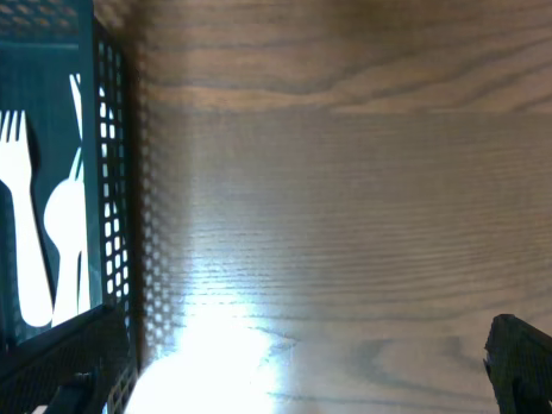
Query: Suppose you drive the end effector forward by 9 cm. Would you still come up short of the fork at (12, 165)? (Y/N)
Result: Y
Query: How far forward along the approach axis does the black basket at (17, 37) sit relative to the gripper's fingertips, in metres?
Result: Around 0.21 m forward.
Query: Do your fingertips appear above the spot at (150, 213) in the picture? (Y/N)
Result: N.
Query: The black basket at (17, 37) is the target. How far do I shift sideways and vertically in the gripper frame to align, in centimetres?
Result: Go 20 cm left and 6 cm up.
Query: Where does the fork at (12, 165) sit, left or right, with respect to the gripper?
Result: Left!
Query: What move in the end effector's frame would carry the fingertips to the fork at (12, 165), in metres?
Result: Go 0.21 m left, 0.02 m down and 0.19 m forward.
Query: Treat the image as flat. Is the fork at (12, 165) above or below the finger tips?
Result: In the image, the fork at (12, 165) is above the finger tips.
